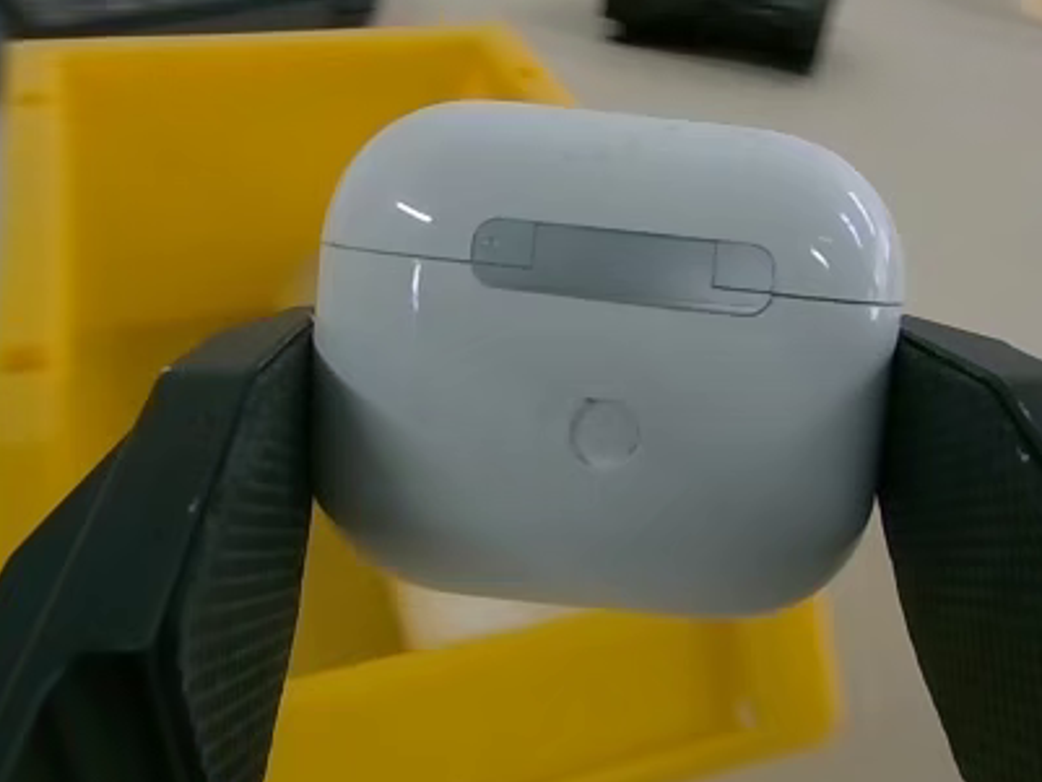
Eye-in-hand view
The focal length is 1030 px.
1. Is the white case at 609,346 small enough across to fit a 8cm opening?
Yes.
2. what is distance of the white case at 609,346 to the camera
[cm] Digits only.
8.7
